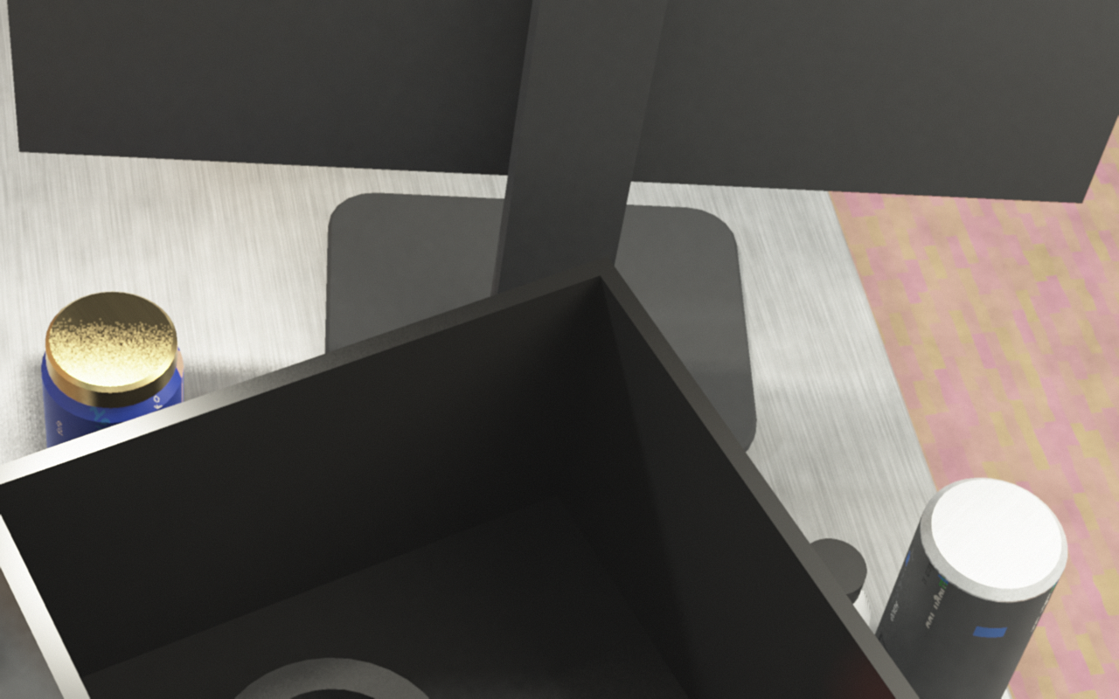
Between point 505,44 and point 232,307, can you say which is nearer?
point 505,44

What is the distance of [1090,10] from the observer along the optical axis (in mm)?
1123

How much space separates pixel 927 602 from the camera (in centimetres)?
109.7

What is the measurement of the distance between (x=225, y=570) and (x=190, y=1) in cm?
25.6

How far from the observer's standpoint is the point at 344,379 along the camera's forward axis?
1.055 m

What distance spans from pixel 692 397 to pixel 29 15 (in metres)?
0.340

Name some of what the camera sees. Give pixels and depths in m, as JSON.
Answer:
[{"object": "monitor", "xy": [580, 127], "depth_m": 1.131}]

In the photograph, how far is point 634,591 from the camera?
1175 millimetres

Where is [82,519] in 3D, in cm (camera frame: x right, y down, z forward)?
(-19.9, 7.1, 103.5)

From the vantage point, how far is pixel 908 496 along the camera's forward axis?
125.1 cm

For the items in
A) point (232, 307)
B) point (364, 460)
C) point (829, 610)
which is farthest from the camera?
point (232, 307)

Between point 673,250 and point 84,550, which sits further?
point 673,250

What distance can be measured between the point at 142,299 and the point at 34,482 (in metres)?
0.117

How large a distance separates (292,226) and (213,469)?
0.287 m

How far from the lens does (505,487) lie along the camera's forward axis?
1.192 m

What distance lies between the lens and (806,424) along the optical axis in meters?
1.273

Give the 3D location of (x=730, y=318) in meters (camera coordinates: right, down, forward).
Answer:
(0.090, -0.016, 1.299)

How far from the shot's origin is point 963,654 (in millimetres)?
1106
